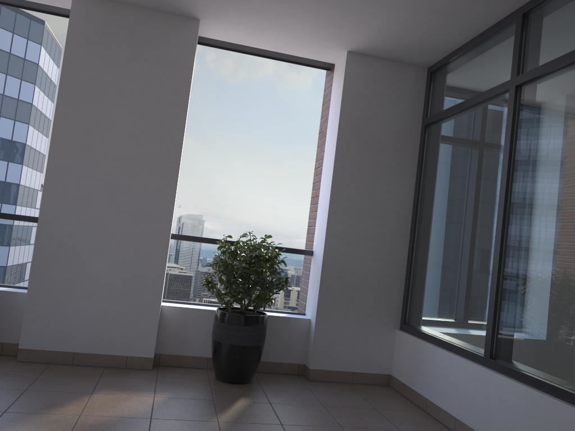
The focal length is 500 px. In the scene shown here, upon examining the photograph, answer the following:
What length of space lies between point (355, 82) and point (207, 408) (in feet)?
9.65

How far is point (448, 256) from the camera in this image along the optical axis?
3.86 meters

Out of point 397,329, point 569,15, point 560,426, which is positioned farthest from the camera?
point 397,329

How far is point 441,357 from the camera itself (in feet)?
12.0

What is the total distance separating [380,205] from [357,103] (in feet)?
3.05

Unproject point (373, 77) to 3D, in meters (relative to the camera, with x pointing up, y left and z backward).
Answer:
(1.24, -0.77, -4.47)

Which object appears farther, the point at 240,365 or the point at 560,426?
the point at 240,365

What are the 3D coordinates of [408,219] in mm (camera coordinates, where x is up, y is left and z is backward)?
(-33, -1093, -4498)

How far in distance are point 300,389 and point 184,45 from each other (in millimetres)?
2952

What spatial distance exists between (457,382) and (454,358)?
0.16 meters

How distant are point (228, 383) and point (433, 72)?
3.22 metres

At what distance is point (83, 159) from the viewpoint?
154 inches

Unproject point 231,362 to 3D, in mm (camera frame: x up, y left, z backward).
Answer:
(-1129, 430, -3830)

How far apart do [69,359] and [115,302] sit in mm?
538

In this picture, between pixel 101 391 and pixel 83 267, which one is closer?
pixel 101 391

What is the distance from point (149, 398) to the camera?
10.9ft

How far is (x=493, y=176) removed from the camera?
11.2ft

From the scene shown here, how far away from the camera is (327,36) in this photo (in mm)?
4170

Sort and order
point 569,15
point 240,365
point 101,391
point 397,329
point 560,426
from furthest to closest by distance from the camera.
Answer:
1. point 397,329
2. point 240,365
3. point 101,391
4. point 569,15
5. point 560,426

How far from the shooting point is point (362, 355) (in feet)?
14.3

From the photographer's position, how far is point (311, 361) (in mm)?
4260

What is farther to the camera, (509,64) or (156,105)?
(156,105)

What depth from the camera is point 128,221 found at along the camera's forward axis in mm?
3979
